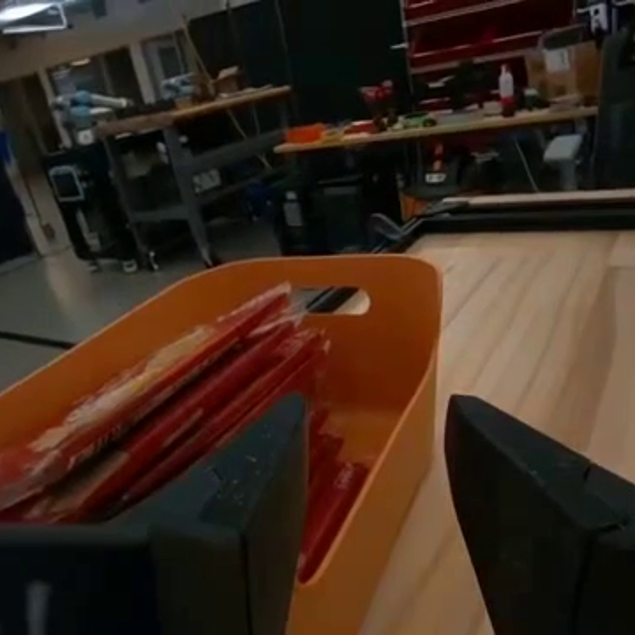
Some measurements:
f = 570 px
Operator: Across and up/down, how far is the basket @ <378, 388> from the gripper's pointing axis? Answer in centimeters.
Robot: The gripper should go 2.0 cm to the right and 12.8 cm down.
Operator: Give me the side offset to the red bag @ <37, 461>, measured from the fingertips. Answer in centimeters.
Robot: Something like 12.4 cm to the left.
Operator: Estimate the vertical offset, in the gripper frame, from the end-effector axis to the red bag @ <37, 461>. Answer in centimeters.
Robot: It's 6.8 cm down in the gripper's frame.
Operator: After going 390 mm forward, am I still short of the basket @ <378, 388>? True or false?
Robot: False
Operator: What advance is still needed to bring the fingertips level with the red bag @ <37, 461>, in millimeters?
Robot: The red bag @ <37, 461>: 89 mm.
